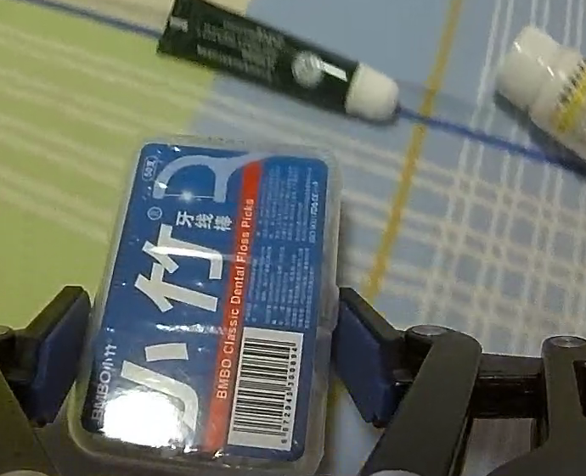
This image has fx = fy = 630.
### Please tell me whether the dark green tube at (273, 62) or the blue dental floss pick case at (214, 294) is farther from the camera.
dark green tube

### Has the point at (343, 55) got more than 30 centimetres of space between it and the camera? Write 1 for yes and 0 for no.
0

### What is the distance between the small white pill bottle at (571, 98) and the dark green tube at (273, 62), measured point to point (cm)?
9.4

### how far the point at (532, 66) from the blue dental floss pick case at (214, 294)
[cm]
12.0

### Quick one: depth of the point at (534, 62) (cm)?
18.0

